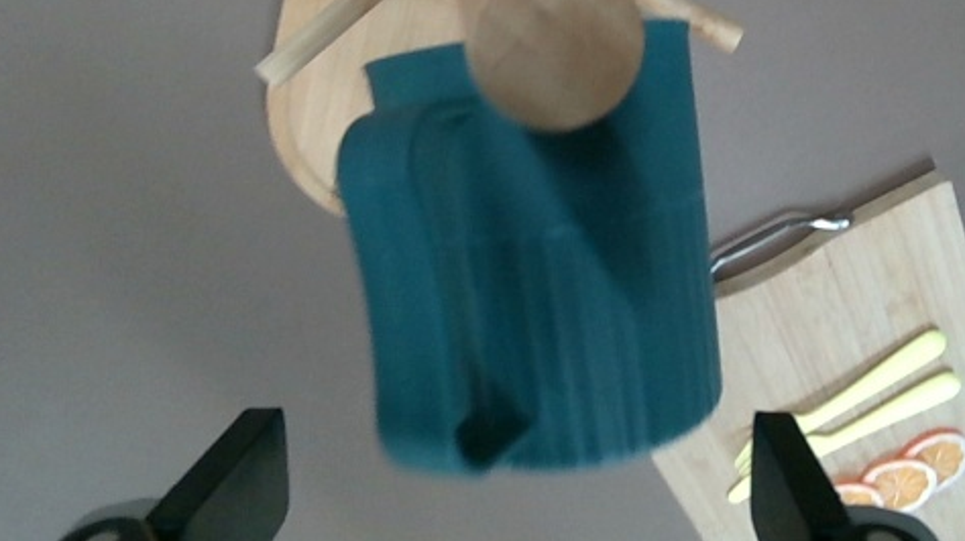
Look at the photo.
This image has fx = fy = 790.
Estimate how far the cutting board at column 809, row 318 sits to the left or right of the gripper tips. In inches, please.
right: 6.2 inches

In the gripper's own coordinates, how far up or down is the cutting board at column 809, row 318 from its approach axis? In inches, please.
down: 2.5 inches

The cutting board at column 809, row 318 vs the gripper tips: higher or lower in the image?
higher

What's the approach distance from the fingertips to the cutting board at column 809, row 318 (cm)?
31.9 centimeters

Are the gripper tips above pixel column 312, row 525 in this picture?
yes

